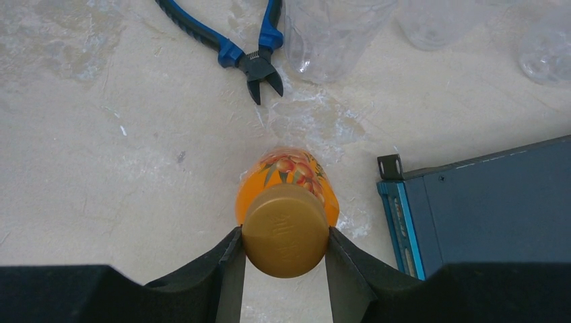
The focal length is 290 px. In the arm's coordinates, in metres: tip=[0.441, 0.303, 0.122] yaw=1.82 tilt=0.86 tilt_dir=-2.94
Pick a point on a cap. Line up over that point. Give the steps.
Cap: pixel (284, 228)
Where the gripper would land: (285, 236)
Gap right in the image ≈ -0.003 m
Gap up in the image ≈ 0.006 m
Image right, in the arm's axes = (cos(yaw), sin(yaw)) = (cos(1.82), sin(1.82)) = (-0.247, 0.969)
Image up, in the arm's axes = (-sin(yaw), cos(yaw)) = (-0.969, -0.247)
Move = gap right · image right + gap up · image up = -0.003 · (-0.247, 0.969) + 0.006 · (-0.969, -0.247) = (-0.005, -0.004) m
New position = tip + move = (0.441, 0.303) + (-0.005, -0.004) = (0.436, 0.299) m
Length of the move = √((-0.005)² + (-0.004)²) = 0.006 m
Lined up to begin with (within 0.02 m)? 0.006 < 0.02, so yes
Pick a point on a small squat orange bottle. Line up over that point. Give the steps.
Small squat orange bottle: pixel (286, 200)
Where the gripper would land: (285, 236)
Gap right in the image ≈ -0.002 m
Gap up in the image ≈ 0.018 m
Image right, in the arm's axes = (cos(yaw), sin(yaw)) = (cos(1.82), sin(1.82)) = (-0.247, 0.969)
Image up, in the arm's axes = (-sin(yaw), cos(yaw)) = (-0.969, -0.247)
Move = gap right · image right + gap up · image up = -0.002 · (-0.247, 0.969) + 0.018 · (-0.969, -0.247) = (-0.017, -0.006) m
New position = tip + move = (0.441, 0.303) + (-0.017, -0.006) = (0.424, 0.297) m
Length of the move = √((-0.017)² + (-0.006)²) = 0.018 m
Lined up to begin with (within 0.02 m)? 0.018 < 0.02, so yes
